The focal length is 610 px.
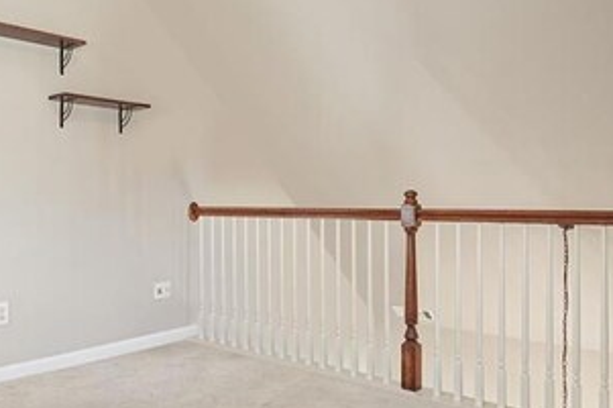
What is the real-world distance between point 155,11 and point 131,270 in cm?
174

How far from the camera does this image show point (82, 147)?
3.57 m

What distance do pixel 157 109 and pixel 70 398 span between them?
1.99 m

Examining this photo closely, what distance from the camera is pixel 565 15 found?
2.93 meters

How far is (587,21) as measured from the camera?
2.91 metres

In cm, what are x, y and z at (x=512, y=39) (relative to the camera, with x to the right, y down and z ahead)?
(96, -79, 313)

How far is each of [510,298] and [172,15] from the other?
3145 mm

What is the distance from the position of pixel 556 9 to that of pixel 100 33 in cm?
250

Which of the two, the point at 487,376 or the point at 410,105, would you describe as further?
the point at 487,376

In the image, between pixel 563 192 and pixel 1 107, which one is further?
pixel 563 192

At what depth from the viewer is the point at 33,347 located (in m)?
3.30

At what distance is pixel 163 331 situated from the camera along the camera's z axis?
13.5 ft

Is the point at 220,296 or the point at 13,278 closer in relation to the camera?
the point at 13,278

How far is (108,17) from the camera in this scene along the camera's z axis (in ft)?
12.3

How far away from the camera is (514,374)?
5351mm

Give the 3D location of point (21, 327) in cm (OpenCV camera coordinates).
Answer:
(-160, 69, 324)

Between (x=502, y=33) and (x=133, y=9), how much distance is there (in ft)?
7.40

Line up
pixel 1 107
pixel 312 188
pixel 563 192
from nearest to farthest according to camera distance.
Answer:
1. pixel 1 107
2. pixel 563 192
3. pixel 312 188

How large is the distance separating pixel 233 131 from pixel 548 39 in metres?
2.33

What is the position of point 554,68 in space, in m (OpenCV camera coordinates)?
(1.16, -0.65, 3.14)

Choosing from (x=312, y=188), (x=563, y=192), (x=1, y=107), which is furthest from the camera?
(x=312, y=188)

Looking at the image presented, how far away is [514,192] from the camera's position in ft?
12.7

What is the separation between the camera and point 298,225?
4.22 meters
